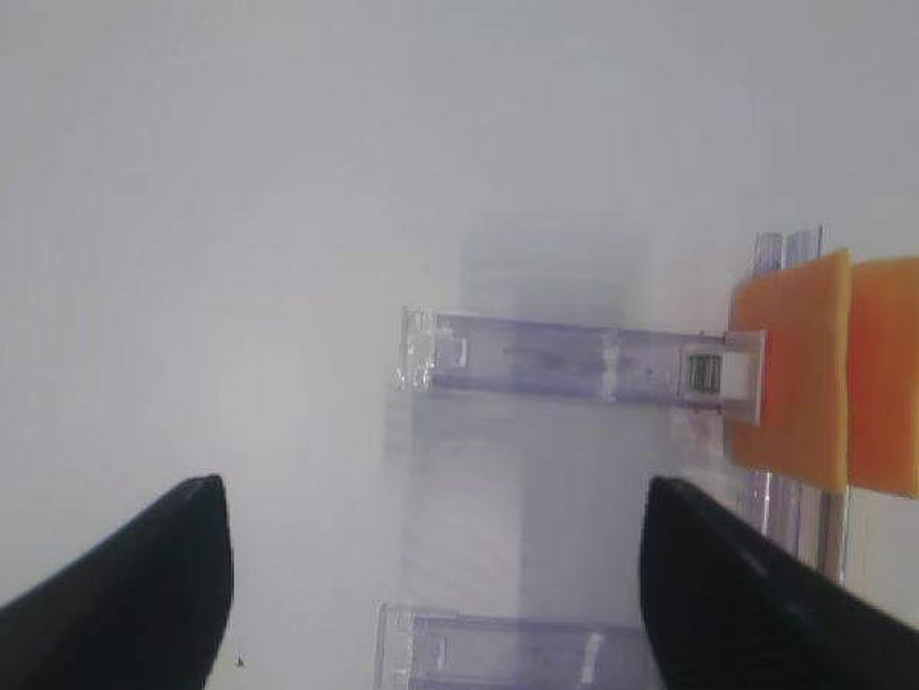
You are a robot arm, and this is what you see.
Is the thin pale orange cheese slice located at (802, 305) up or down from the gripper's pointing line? Down.
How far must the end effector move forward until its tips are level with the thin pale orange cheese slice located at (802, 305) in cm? About 16.4 centimetres.
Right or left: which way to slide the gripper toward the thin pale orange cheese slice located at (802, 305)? Right.
